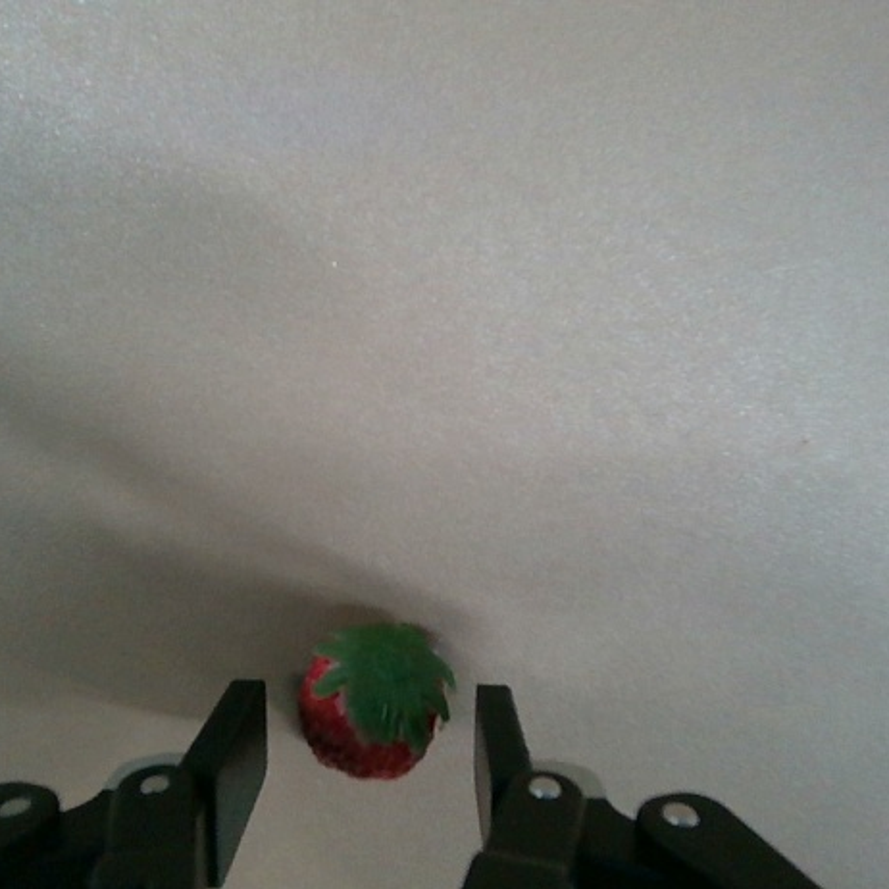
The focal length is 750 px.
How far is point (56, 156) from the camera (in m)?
0.14
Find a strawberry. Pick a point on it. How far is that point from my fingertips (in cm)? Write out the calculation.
Where the fingertips would meet: pixel (369, 752), depth ≈ 16.4 cm
Strawberry: pixel (374, 703), depth ≈ 15.1 cm
Ahead = object depth - fingertip depth = 15.1 - 16.4 = -1.3 cm
Right of the fingertips ≈ 0.2 cm
Down from the fingertips ≈ -1.5 cm
Straight-line distance = sqrt(ahead^2 + right^2 + down^2) = sqrt((-1.3)^2 + 0.2^2 + (-1.5)^2) = 2.0 cm
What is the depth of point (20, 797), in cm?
10.9
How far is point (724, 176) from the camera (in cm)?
15.2
